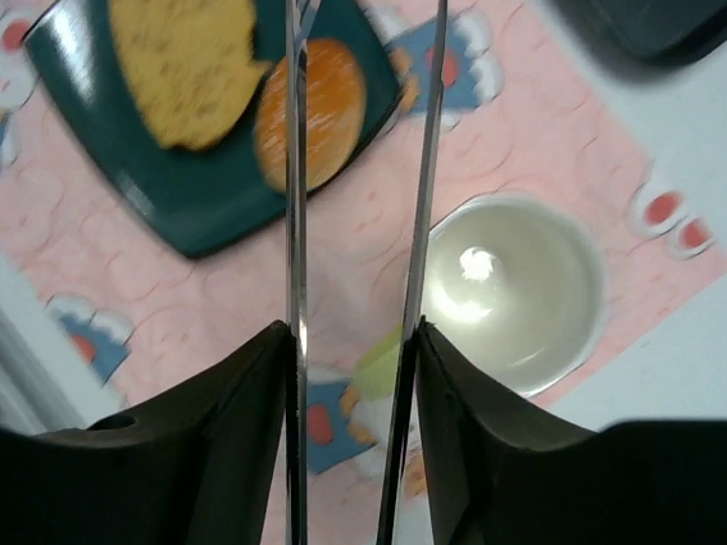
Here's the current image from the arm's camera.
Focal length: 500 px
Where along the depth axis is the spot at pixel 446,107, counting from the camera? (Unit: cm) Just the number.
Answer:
30.7
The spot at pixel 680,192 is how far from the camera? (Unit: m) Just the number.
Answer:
0.300
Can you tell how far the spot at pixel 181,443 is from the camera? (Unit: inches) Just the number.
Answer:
2.5
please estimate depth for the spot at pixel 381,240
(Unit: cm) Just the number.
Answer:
31.3
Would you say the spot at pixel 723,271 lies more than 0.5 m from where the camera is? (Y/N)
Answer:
N
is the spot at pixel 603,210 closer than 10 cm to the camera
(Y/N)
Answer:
N
